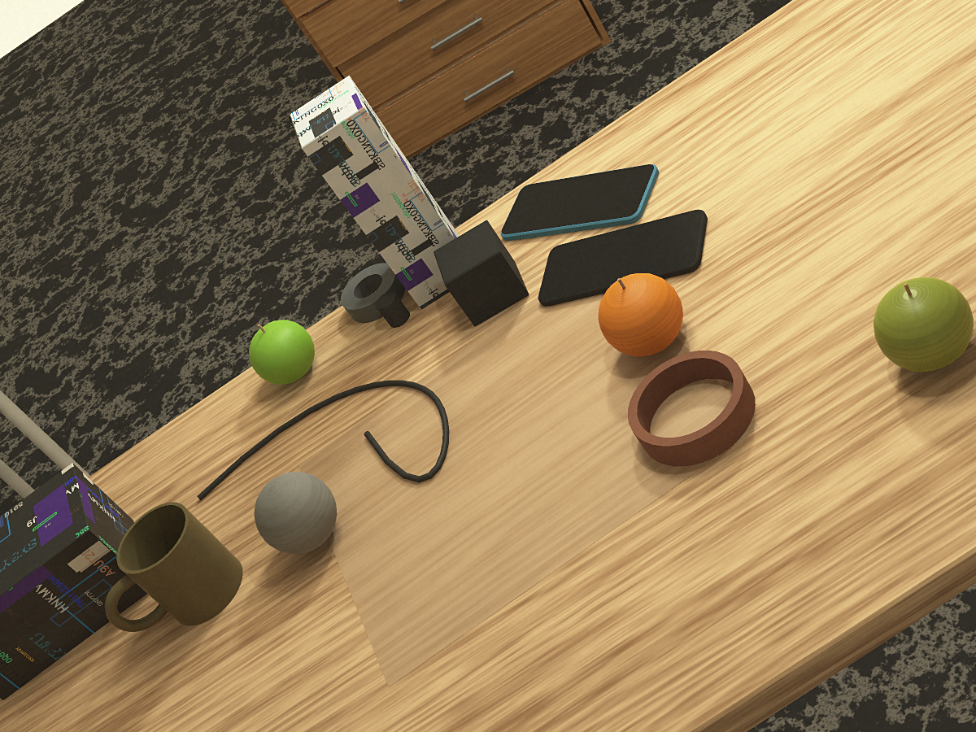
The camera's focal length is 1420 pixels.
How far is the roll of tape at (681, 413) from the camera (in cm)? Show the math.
Actual size ≈ 8.9 cm
Edge pixels: (638, 440), (744, 376)
Size in the image = sqrt((744 - 638)^2 + (440 - 376)^2) = 124 px
Distance = focal length * actual size / size in the image = 1420 * 8.9 / 124 = 101.9 cm
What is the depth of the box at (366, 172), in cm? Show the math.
Actual size ≈ 21.5 cm
Edge pixels: (315, 97), (448, 291)
Size in the image = sqrt((448 - 315)^2 + (291 - 97)^2) = 235 px
Distance = focal length * actual size / size in the image = 1420 * 21.5 / 235 = 129.9 cm
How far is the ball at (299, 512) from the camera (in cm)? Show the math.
Actual size ≈ 6.5 cm
Edge pixels: (254, 512), (336, 512)
Size in the image = 336 - 254 = 82 px
Distance = focal length * actual size / size in the image = 1420 * 6.5 / 82 = 112.6 cm
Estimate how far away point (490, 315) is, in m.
1.264
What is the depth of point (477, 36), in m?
3.103
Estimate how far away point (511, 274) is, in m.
1.243
